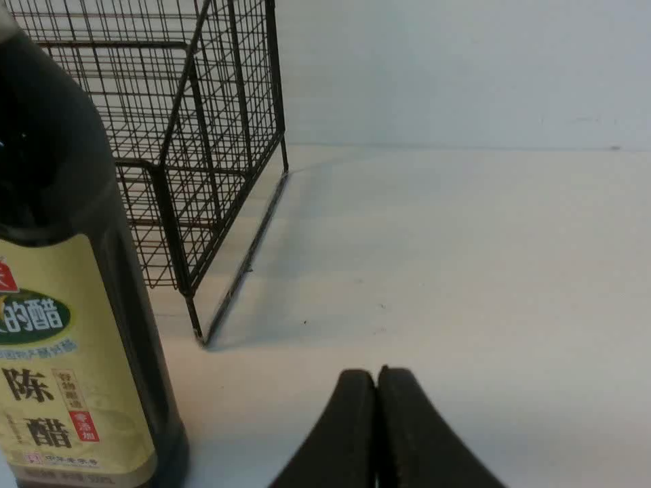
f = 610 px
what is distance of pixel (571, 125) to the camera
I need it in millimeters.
539 millimeters, roughly.
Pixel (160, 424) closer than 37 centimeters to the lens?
Yes
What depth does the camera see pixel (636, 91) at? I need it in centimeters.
It's 51.3 centimeters away.
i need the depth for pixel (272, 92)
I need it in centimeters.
53.4 centimeters, roughly.
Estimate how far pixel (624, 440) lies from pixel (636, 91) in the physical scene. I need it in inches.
Estimated: 13.5 inches.
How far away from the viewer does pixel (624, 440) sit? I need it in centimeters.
It's about 28.2 centimeters away.
